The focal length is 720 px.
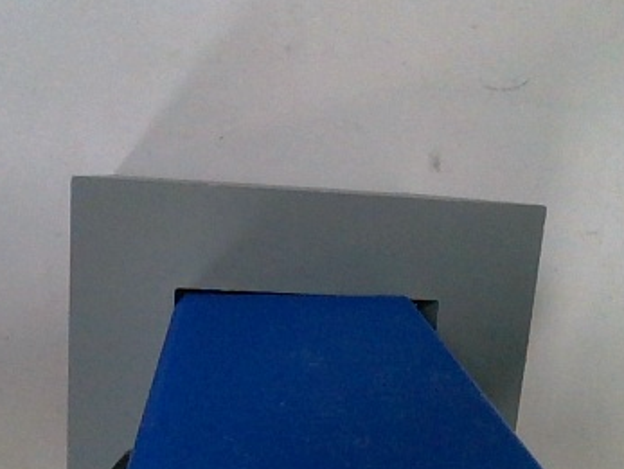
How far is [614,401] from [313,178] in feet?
0.407

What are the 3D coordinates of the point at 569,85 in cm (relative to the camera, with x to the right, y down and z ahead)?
(7.7, -4.4, 23.0)

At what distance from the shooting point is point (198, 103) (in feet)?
0.683

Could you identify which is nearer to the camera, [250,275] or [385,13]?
[250,275]

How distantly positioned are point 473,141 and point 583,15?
1.96 inches

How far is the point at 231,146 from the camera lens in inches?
8.28

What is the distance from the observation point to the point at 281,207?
5.14 inches

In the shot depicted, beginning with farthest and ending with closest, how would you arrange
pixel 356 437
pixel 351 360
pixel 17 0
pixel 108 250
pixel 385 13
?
pixel 385 13
pixel 17 0
pixel 108 250
pixel 351 360
pixel 356 437

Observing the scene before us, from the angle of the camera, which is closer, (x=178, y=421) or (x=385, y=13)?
(x=178, y=421)

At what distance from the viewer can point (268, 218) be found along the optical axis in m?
0.130

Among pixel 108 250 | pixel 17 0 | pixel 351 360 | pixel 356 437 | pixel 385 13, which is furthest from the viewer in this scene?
pixel 385 13

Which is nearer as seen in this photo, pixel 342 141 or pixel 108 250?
pixel 108 250

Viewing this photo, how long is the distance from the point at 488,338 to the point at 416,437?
2.61 inches

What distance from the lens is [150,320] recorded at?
0.128 metres

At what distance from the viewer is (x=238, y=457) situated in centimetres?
7.0

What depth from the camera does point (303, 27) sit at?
0.700ft

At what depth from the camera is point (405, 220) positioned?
5.29 inches

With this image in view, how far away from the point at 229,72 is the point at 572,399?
150 millimetres

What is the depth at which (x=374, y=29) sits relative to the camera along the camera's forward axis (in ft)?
0.714

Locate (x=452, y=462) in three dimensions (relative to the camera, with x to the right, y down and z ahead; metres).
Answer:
(0.014, 0.023, 0.072)

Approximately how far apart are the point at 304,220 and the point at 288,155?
8.5 cm

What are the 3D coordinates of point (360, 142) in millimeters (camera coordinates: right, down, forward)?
(14, -27, 218)

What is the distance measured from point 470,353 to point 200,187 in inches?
2.35
